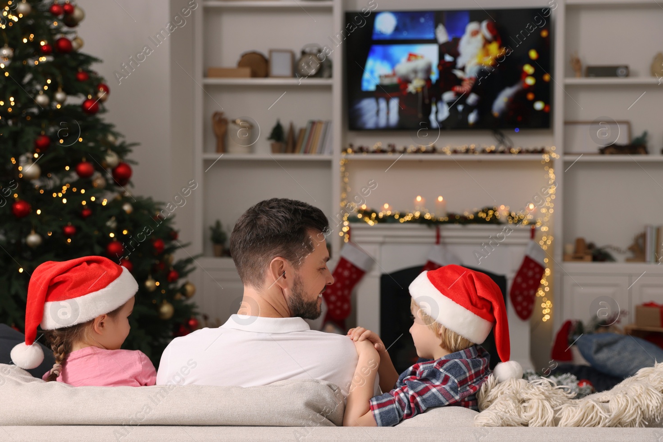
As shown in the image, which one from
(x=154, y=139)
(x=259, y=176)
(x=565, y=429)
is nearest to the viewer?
(x=565, y=429)

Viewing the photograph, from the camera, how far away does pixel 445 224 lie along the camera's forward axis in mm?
3859

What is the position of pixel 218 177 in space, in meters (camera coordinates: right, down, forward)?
(-0.85, -0.33, 4.37)

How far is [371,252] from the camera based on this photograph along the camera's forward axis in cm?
392

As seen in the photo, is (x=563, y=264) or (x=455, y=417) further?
(x=563, y=264)

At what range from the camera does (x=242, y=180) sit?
4.38m

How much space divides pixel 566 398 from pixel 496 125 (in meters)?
3.18

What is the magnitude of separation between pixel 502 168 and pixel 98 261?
332 cm

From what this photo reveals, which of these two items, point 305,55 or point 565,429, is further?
point 305,55

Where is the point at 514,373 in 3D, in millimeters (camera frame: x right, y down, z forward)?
(357, 298, 1136)

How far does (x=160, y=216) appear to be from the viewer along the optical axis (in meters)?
3.00

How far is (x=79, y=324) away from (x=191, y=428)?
0.54 meters

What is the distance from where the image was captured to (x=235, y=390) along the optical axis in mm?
1033

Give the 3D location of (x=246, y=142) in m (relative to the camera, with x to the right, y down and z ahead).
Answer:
(-0.62, -0.58, 4.28)

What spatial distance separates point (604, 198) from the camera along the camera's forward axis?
13.5 ft

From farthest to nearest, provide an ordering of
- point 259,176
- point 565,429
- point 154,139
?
point 259,176
point 154,139
point 565,429

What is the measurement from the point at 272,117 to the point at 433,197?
1326 mm

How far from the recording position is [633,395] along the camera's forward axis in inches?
40.8

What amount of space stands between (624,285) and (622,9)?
1.92 metres

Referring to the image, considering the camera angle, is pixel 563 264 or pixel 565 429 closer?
pixel 565 429

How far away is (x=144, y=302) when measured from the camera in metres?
2.91

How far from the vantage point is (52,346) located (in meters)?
1.40

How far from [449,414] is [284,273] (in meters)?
0.46
